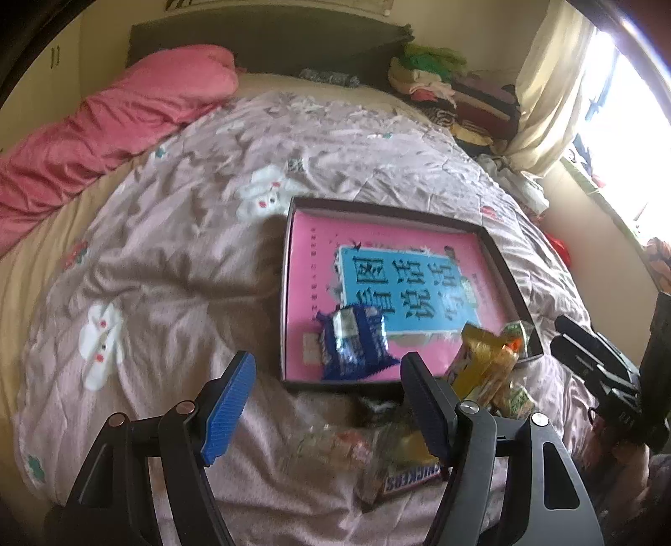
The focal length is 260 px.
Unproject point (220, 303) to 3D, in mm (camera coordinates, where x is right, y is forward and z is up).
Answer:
(-106, 235, -16)

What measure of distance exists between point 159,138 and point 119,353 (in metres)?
0.535

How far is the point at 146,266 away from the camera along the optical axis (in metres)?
0.222

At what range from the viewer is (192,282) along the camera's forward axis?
0.235 metres

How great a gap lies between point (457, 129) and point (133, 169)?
173.6cm

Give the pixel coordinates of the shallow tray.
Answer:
(286, 294)

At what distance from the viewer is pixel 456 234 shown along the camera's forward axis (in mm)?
364

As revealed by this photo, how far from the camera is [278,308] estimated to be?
9.36 inches

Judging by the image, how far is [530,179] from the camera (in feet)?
3.506

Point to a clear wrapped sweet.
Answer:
[336, 445]

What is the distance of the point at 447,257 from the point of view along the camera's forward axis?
33.6 centimetres

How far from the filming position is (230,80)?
0.575 meters

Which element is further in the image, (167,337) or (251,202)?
(251,202)

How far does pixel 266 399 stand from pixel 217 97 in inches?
32.42

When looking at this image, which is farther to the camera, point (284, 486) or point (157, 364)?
point (157, 364)

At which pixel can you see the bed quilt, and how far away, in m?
(176, 261), 0.229 m

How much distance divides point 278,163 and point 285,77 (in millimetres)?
1420

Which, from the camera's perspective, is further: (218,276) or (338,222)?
(338,222)

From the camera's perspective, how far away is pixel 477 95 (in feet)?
3.914

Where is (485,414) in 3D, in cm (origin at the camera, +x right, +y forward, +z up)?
(5.0, 6.6, -4.1)
